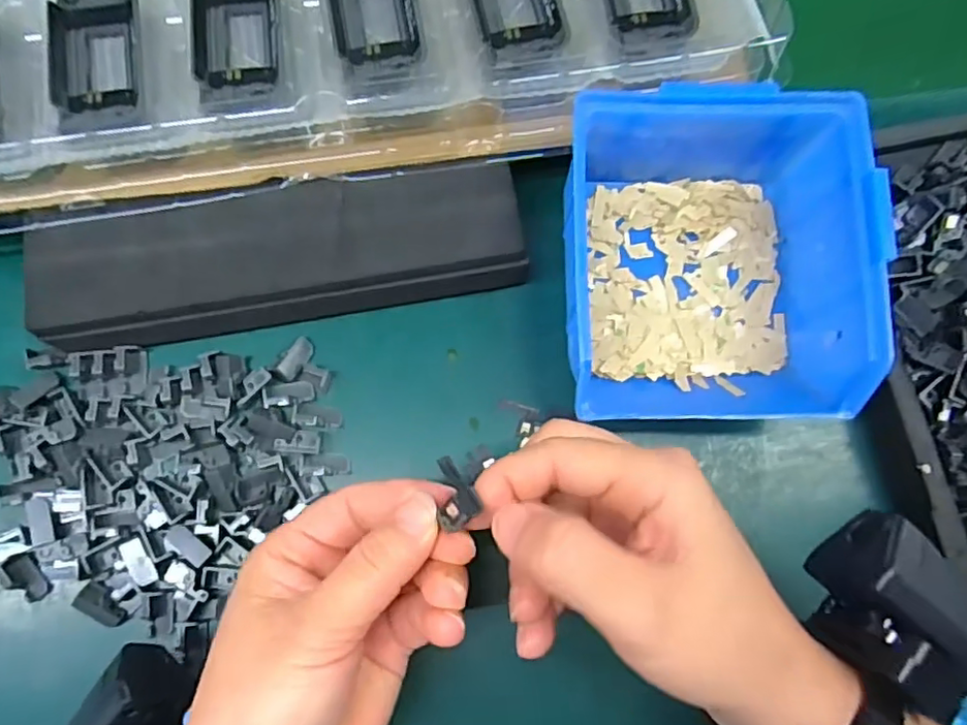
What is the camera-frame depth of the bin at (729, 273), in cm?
27.3
